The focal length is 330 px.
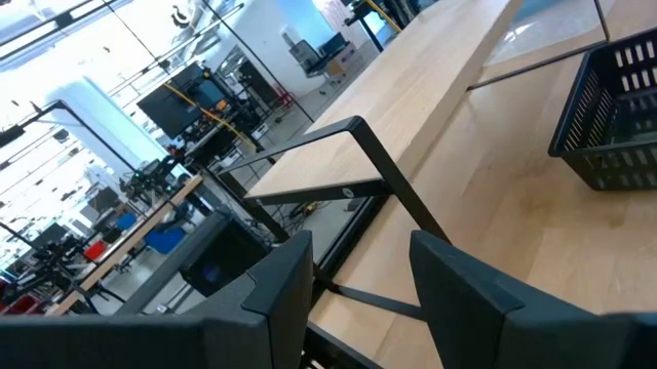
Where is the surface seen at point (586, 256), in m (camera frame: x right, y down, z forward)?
(0.177, 0.048, 0.227)

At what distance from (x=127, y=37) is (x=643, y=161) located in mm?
3551

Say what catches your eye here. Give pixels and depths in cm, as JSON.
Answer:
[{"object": "black basket", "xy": [616, 113], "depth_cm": 30.7}, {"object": "shelf", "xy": [412, 113], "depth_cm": 21.8}]

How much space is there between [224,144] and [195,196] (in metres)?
0.51

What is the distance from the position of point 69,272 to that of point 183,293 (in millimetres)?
712

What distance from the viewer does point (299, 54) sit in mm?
3704

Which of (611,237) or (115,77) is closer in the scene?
(611,237)

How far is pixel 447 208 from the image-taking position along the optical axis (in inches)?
14.27

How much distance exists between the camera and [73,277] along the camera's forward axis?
2116 millimetres

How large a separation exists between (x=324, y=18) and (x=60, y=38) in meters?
2.51

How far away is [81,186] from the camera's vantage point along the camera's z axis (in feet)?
8.68

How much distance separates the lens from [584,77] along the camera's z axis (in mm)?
294

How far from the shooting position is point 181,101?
245.9 centimetres

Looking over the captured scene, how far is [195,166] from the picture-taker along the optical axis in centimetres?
266.8

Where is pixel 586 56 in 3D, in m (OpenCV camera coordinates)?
(0.238, -0.122, 0.306)

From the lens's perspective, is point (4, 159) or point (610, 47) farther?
point (4, 159)

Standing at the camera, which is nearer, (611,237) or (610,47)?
(611,237)

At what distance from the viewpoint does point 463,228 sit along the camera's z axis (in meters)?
0.33
